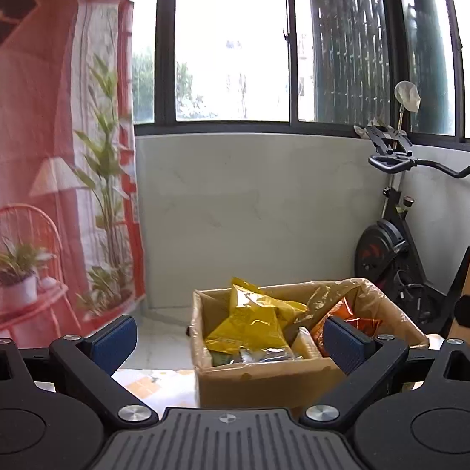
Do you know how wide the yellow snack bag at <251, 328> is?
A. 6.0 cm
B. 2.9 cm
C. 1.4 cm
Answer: A
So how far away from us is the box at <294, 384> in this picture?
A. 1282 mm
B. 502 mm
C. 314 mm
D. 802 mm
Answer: C
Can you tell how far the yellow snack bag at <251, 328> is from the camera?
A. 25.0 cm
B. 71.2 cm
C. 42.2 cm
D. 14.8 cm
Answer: C
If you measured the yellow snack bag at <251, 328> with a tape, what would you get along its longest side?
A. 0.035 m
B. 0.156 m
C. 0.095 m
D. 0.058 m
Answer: C
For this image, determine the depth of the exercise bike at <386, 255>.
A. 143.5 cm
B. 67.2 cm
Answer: A
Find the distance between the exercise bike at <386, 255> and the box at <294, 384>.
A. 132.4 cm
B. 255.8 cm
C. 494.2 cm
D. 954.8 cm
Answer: A
